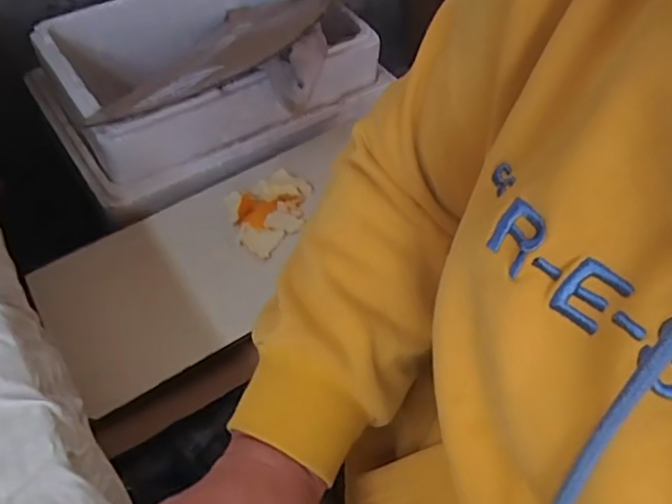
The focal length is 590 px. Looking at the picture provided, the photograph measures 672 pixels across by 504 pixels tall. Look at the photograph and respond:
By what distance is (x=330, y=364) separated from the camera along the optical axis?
31.4 centimetres

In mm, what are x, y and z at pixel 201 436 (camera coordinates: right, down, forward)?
(-152, 210, 697)

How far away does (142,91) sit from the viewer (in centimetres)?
78.7

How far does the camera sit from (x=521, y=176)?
0.665 ft

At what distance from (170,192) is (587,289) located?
2.253 feet

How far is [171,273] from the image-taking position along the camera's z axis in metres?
0.725

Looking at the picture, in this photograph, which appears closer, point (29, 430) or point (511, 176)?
point (511, 176)

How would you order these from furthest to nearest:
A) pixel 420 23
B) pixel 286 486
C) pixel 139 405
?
pixel 420 23 > pixel 139 405 > pixel 286 486

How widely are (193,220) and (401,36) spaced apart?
0.714 metres

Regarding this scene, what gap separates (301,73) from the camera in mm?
732

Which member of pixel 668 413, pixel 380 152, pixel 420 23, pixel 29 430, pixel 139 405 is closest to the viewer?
pixel 668 413

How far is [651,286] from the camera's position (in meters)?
0.179

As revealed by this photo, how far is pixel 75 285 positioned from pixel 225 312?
0.585ft

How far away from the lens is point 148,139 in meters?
0.764

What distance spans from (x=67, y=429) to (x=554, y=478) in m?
0.317

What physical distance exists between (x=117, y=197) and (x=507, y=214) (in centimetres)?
66.9

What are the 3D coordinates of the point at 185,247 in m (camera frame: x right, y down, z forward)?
(-0.185, -0.006, 0.746)

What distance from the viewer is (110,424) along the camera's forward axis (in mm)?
621

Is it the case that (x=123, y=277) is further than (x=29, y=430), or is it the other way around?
(x=123, y=277)

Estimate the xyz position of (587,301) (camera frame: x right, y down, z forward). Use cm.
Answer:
(8.3, 1.6, 19.1)

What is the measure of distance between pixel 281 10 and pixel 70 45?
308mm

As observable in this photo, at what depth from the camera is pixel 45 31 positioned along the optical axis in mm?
828

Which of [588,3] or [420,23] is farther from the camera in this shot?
[420,23]
